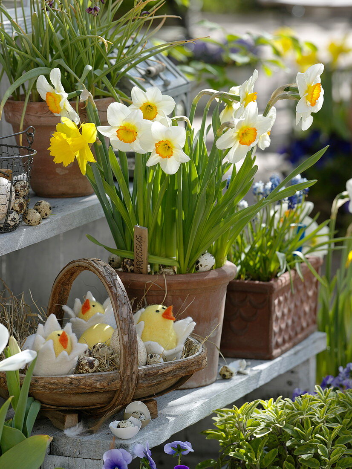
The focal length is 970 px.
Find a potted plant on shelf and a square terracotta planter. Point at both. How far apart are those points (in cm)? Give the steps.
Potted plant on shelf: pixel (177, 195), depth ≈ 169.3 cm
Square terracotta planter: pixel (270, 314), depth ≈ 187.3 cm
Offset in the image plane ≈ 28.6 cm
Depth offset = 187.3 − 169.3 = 18.0 cm
Total distance = √(offset in the image plane² + depth offset²) = √(28.6² + 18.0²) = 33.8 cm
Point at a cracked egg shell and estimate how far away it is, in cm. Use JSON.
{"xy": [125, 429], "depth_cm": 151.2}
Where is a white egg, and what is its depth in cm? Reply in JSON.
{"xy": [139, 346], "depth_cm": 153.1}
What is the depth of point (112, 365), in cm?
152.3
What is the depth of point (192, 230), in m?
1.656
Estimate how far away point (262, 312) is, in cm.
187.7
